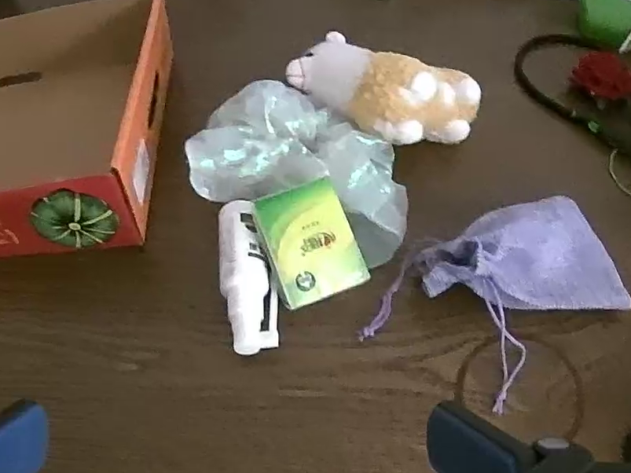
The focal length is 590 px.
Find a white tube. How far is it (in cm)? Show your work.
Position in the image: (249, 283)
Endpoints: (219, 283), (272, 271)
Apparent size = √((272 - 219)² + (283 - 271)²) = 54 px
Actual size ≈ 3.1 cm
Depth = focal length · actual size / apparent size = 590 · 3.1 / 54 = 33.9 cm
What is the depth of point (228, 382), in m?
0.32
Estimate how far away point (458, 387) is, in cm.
30.1
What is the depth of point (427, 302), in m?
0.33
